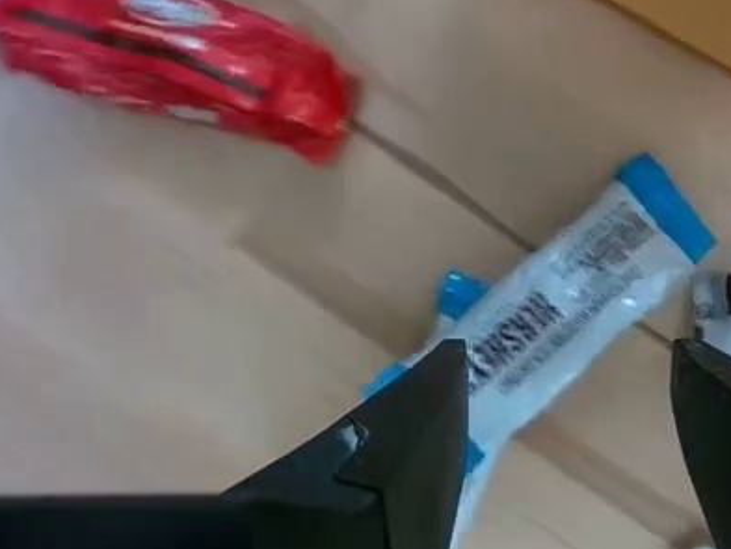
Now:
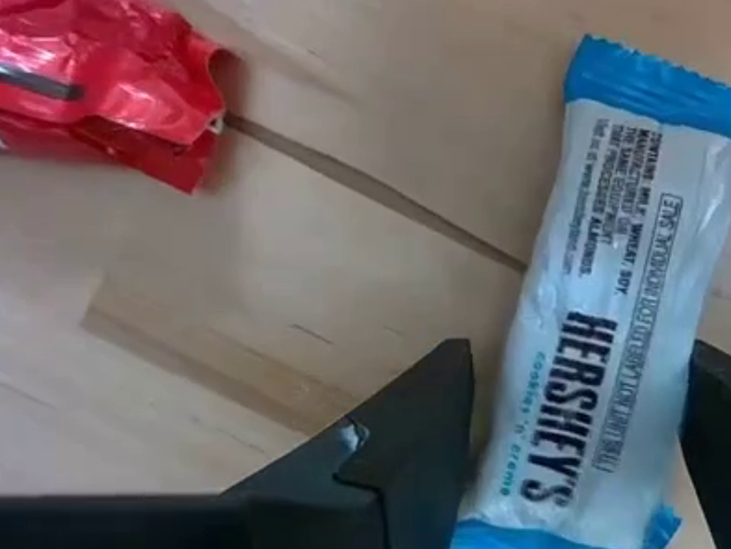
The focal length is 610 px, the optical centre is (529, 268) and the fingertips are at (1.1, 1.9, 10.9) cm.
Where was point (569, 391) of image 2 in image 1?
[512, 334]
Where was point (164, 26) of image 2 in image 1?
[321, 60]
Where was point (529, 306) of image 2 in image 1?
[518, 274]
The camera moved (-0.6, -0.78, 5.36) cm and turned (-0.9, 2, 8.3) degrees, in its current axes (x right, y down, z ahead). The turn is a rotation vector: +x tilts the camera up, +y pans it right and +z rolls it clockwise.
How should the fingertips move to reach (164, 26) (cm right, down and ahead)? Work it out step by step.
Match in image 1: (321, 60)
Lens distortion: small
Corrected for the turn = (321, 60) rotated by (0.9, -2, -8.3) degrees = (267, 81)
Parallax in x = 267 - 164 = 103 px
Pixels from centre = 267 - 529 = -262 px
Depth = (focal length * move right - pixels from centre * move ahead) / parallax = (610 * (-0.6) - (-262) * 5.36) / 103 = (-366 - (-1404.32)) / 103 = 1038.32 / 103 = 10.1 cm
Right of the camera = (x - centre x) * depth / focal length = (164 - 529) * 10.1 / 610 = -6.0 cm
Down from the camera = (y - centre y) * depth / focal length = (26 - 268) * 10.1 / 610 = -4.0 cm
From the fingertips = (right, down, depth) - fingertips = (-6.0, -4.0, 10.1) - (1.1, 1.9, 10.9) = (-7.1, -5.9, -0.8) cm
Between the fingers? no
